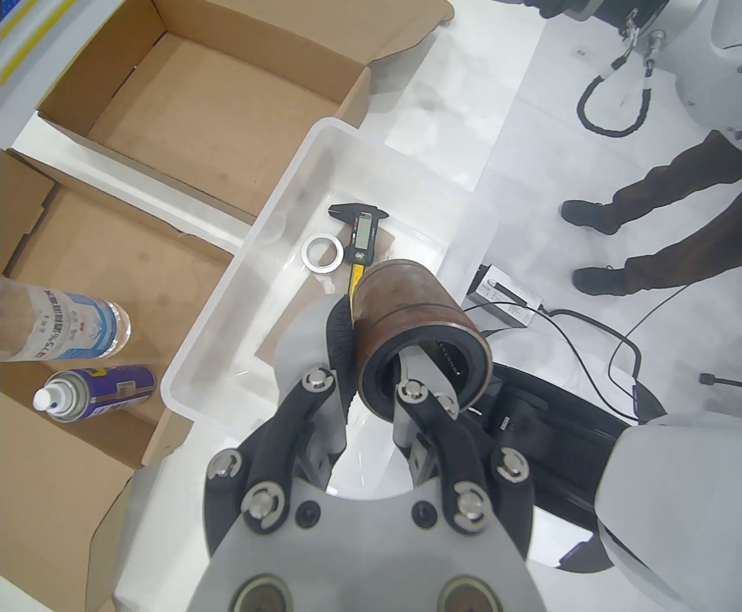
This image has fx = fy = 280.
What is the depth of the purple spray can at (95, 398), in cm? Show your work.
Real size ≈ 4.2 cm
Opposite edges: (89, 368), (99, 415)
Apparent size = √((99 − 89)² + (415 − 368)²) = 48 px
Distance from the camera = focal length × real size ÷ apparent size = 280 × 4.2 ÷ 48 = 24.5 cm
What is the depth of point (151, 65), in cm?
34.4
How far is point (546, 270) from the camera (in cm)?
113.1
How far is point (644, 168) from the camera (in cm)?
120.6
